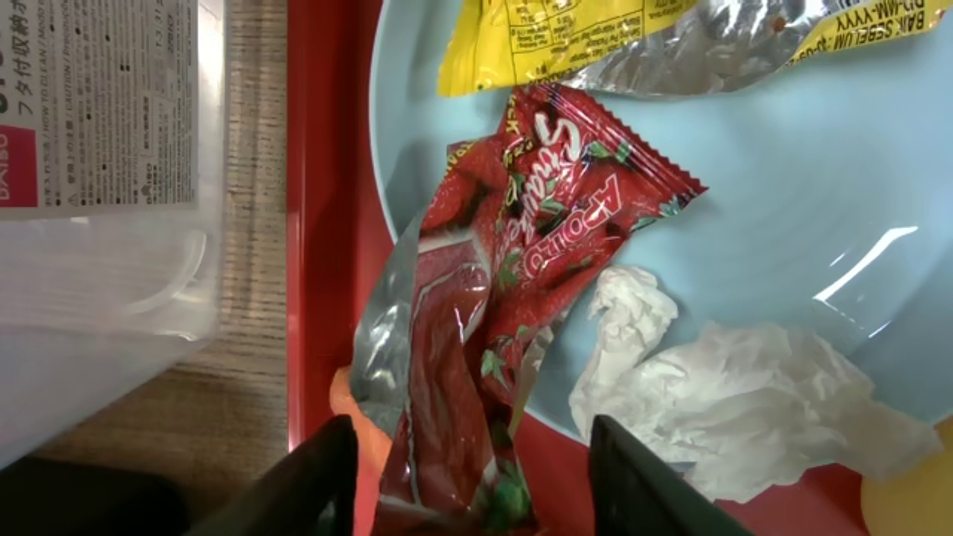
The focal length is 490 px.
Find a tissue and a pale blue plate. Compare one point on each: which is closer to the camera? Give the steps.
Tissue: at (749, 404), depth ≈ 11.1 cm
Pale blue plate: at (809, 246), depth ≈ 13.7 cm
Compare the depths: 11.1 < 13.7
Closer to the camera: tissue
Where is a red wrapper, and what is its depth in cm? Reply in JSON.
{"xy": [554, 186], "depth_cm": 12.5}
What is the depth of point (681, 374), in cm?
11.4
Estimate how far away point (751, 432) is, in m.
0.112
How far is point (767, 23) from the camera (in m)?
0.119
